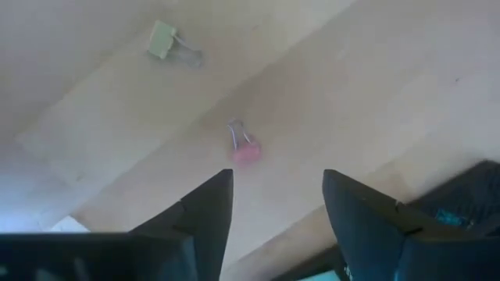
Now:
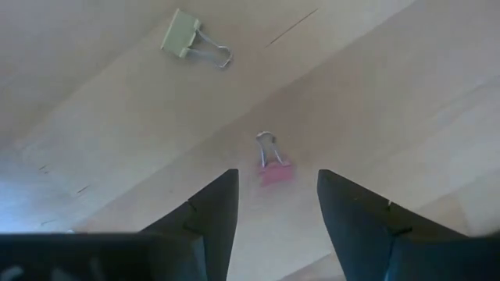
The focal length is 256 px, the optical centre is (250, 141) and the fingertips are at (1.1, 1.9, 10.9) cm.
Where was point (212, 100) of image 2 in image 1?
[190, 93]
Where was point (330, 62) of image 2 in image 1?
[284, 57]
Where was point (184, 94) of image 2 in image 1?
[166, 89]
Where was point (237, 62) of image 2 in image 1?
[208, 61]
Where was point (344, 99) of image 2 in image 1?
[298, 87]
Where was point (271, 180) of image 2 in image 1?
[243, 159]
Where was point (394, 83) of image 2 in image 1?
[338, 71]
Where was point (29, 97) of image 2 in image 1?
[28, 95]
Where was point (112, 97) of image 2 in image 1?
[104, 94]
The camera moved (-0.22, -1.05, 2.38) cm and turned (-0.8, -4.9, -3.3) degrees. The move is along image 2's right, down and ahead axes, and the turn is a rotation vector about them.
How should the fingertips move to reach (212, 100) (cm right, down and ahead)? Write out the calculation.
Match in image 1: (190, 93)
Lens distortion: small
Corrected for the turn = (190, 93) rotated by (0.8, 4.9, 3.3) degrees = (215, 87)
Parallax in y = 87 − 100 = -13 px
Pixels from centre = 87 − 141 = -54 px
Depth = (focal length × move down − pixels from centre × move ahead) ÷ parallax = (256 × (-1.05) − (-54) × 2.38) ÷ (-13) = (-268.8 − (-128.52)) ÷ (-13) = -140.28 ÷ (-13) = 10.8 cm
Right of the camera = (x − centre x) × depth ÷ focal length = (212 − 250) × 10.8 ÷ 256 = -1.6 cm
Down from the camera = (y − centre y) × depth ÷ focal length = (100 − 141) × 10.8 ÷ 256 = -1.7 cm
From the fingertips = (right, down, depth) − fingertips = (-1.6, -1.7, 10.8) − (1.1, 1.9, 10.9) = (-2.7, -3.6, -0.1) cm
Between the fingers? no
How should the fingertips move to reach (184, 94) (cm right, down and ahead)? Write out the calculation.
Match in image 1: (166, 89)
Lens distortion: small
Corrected for the turn = (166, 89) rotated by (0.8, 4.9, 3.3) degrees = (193, 82)
Parallax in y = 82 − 94 = -12 px
Pixels from centre = 82 − 141 = -59 px
Depth = (focal length × move down − pixels from centre × move ahead) ÷ parallax = (256 × (-1.05) − (-59) × 2.38) ÷ (-12) = (-268.8 − (-140.42)) ÷ (-12) = -128.38 ÷ (-12) = 10.7 cm
Right of the camera = (x − centre x) × depth ÷ focal length = (184 − 250) × 10.7 ÷ 256 = -2.8 cm
Down from the camera = (y − centre y) × depth ÷ focal length = (94 − 141) × 10.7 ÷ 256 = -2.0 cm
From the fingertips = (right, down, depth) − fingertips = (-2.8, -2.0, 10.7) − (1.1, 1.9, 10.9) = (-3.9, -3.9, -0.2) cm
Between the fingers? no
